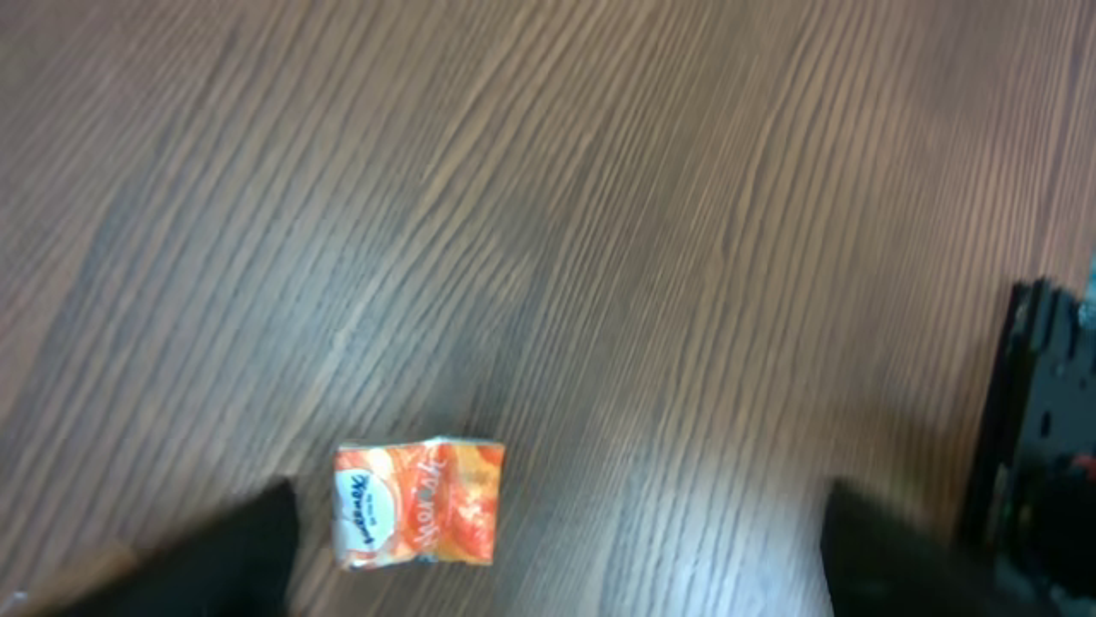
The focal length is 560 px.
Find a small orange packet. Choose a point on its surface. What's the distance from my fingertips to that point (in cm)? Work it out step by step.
Where the fingertips would meet: at (545, 507), depth ≈ 9.5 cm
Small orange packet: at (416, 489), depth ≈ 23.9 cm
Forward = object depth - fingertip depth = 23.9 - 9.5 = 14.4 cm
Right of the fingertips ≈ -5.7 cm
Down from the fingertips ≈ 4.3 cm
Straight-line distance = sqrt(forward^2 + right^2 + down^2) = sqrt(14.4^2 + (-5.7)^2 + 4.3^2) = 16.1 cm
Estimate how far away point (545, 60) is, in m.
0.32
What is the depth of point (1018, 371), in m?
0.34
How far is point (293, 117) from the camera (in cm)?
28.1
